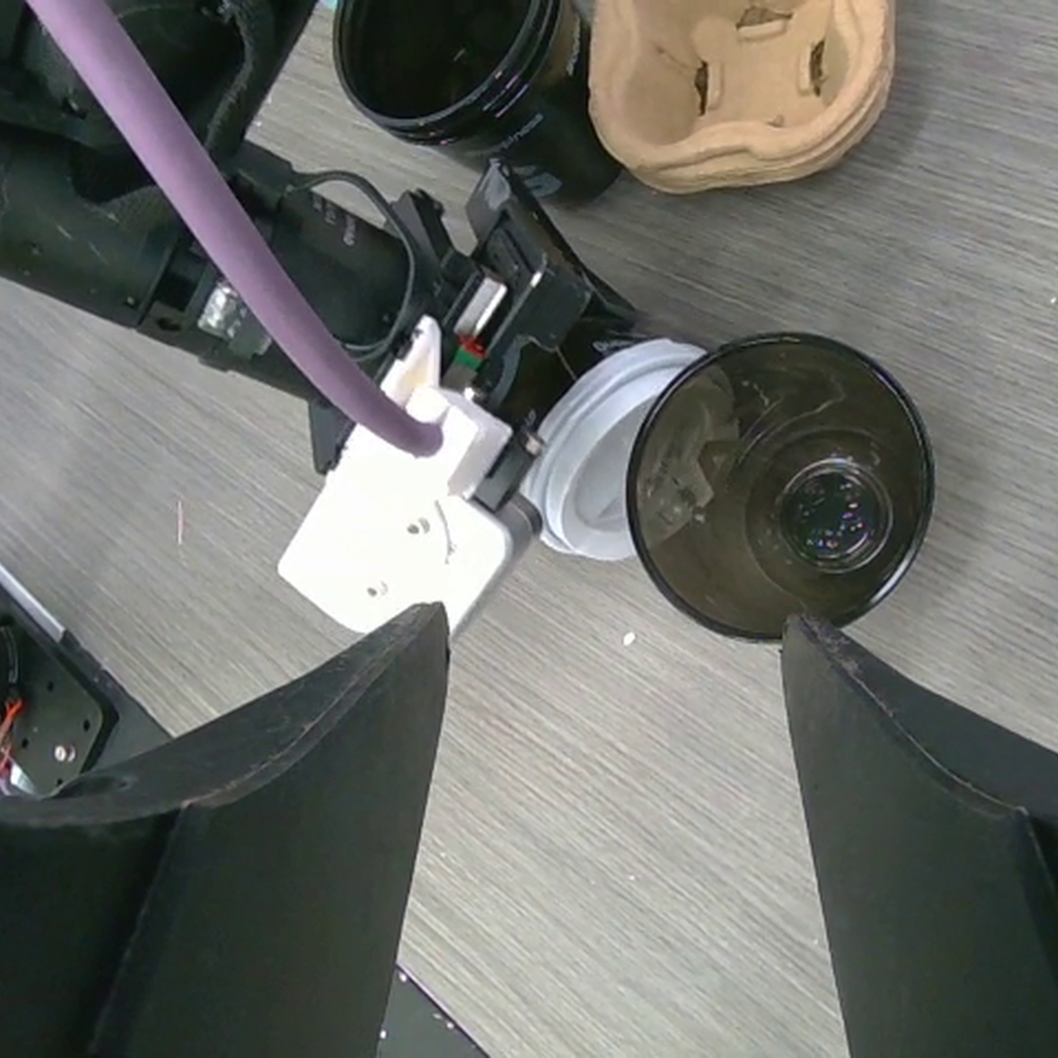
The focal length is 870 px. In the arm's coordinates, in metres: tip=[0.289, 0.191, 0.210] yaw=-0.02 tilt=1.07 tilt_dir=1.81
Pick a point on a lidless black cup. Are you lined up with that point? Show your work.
Lidless black cup: pixel (508, 100)
Where the gripper would land if lowered straight down: (765, 639)
Offset right in the image ≈ -0.086 m
Offset up in the image ≈ 0.181 m
Image right, in the arm's axes = (cos(yaw), sin(yaw)) = (cos(-0.02), sin(-0.02)) = (1.000, -0.020)
Image up, in the arm's axes = (-sin(yaw), cos(yaw)) = (0.020, 1.000)
Move = offset right × image right + offset up × image up = -0.086 × (1.000, -0.020) + 0.181 × (0.020, 1.000) = (-0.082, 0.183) m
New position = tip + move = (0.289, 0.191) + (-0.082, 0.183) = (0.207, 0.374) m
Distance to move = √((-0.082)² + 0.183²) = 0.201 m
Lined up (within 0.02 m)? 0.201 ≥ 0.02, so no
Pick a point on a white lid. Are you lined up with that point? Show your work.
White lid: pixel (576, 474)
Where the gripper would land if lowered straight down: (765, 639)
Offset right in the image ≈ -0.068 m
Offset up in the image ≈ 0.054 m
Image right, in the arm's axes = (cos(yaw), sin(yaw)) = (cos(-0.02), sin(-0.02)) = (1.000, -0.020)
Image up, in the arm's axes = (-sin(yaw), cos(yaw)) = (0.020, 1.000)
Move = offset right × image right + offset up × image up = -0.068 × (1.000, -0.020) + 0.054 × (0.020, 1.000) = (-0.067, 0.055) m
New position = tip + move = (0.289, 0.191) + (-0.067, 0.055) = (0.222, 0.246) m
Distance to move = √((-0.067)² + 0.055²) = 0.087 m
Lined up (within 0.02 m)? 0.087 ≥ 0.02, so no
